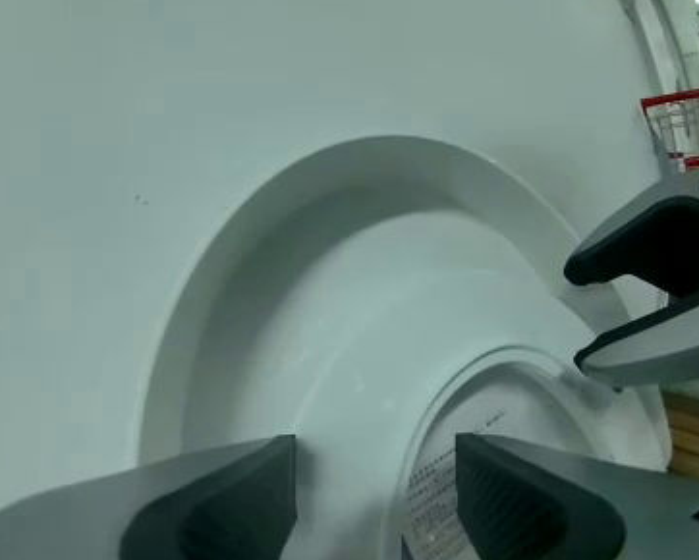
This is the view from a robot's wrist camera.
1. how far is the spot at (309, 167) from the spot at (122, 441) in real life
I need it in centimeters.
approximately 16.0 cm
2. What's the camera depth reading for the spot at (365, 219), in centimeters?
approximately 16.9 cm
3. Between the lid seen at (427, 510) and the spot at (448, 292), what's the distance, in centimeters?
approximately 14.7 cm
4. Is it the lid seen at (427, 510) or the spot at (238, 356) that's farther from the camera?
the lid seen at (427, 510)
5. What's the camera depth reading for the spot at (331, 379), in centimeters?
approximately 14.4 cm
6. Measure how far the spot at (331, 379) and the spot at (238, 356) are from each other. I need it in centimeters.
approximately 4.7 cm
